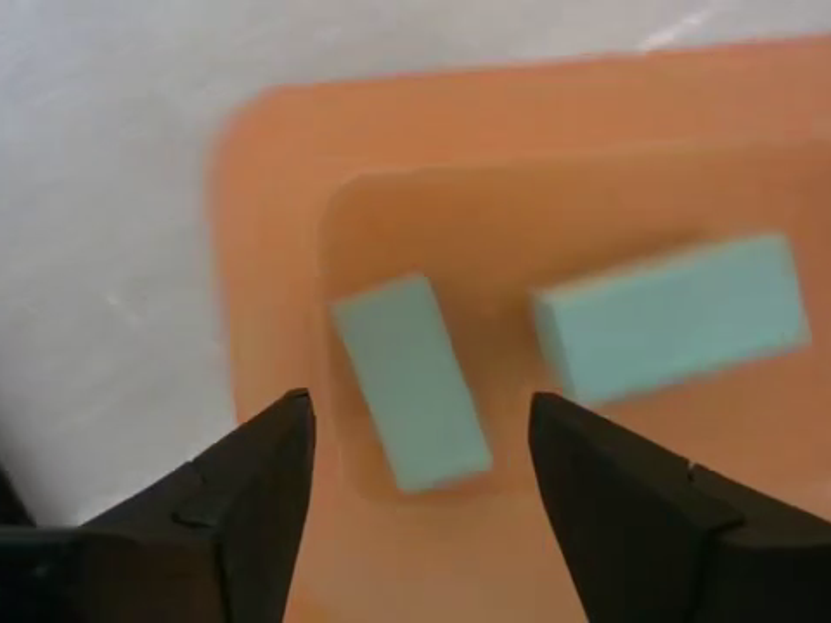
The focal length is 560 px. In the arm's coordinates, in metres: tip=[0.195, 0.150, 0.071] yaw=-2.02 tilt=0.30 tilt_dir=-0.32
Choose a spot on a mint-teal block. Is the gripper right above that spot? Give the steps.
Mint-teal block: at (390, 322)
Going straight down, the gripper lands at: (417, 374)
Error right in the picture ≈ -0.007 m
Error up in the picture ≈ 0.015 m
Picture right, in the arm's axes = (cos(yaw), sin(yaw)) = (cos(-2.02), sin(-2.02)) = (-0.434, -0.901)
Picture up, in the arm's axes = (-sin(yaw), cos(yaw)) = (0.901, -0.434)
Move = error right * picture right + error up * picture up = -0.007 * (-0.434, -0.901) + 0.015 * (0.901, -0.434) = (0.017, 0.000) m
Target = tip + move = (0.195, 0.150) + (0.017, 0.000) = (0.212, 0.150) m
Length of the move = sqrt(0.017^2 + 0.000^2) = 0.017 m
Lined up (within 0.02 m)? 0.017 < 0.02, so yes
